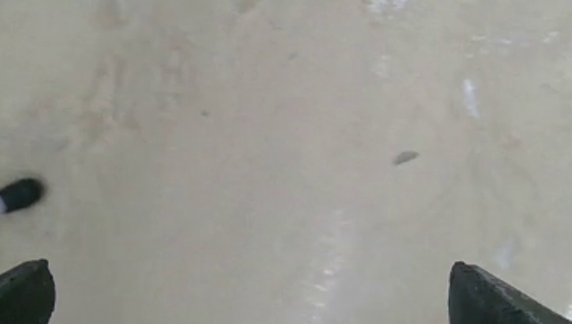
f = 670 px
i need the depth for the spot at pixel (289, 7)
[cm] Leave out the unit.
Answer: 40.5
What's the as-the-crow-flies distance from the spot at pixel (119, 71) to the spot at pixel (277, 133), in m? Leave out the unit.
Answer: 0.111
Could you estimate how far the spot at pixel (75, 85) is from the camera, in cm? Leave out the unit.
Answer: 43.8
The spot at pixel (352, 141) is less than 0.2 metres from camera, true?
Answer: No.
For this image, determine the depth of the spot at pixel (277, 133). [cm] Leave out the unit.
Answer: 41.2
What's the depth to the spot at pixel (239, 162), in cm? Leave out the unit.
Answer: 41.9
